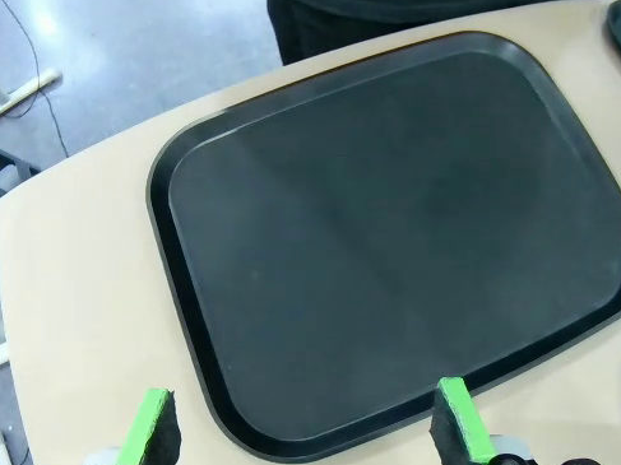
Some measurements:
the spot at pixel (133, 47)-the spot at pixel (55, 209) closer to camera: the spot at pixel (55, 209)
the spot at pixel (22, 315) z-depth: 336 millimetres
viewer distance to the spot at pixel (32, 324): 332 millimetres
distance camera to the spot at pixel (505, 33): 384 millimetres
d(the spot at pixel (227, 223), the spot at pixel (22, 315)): 198 millimetres
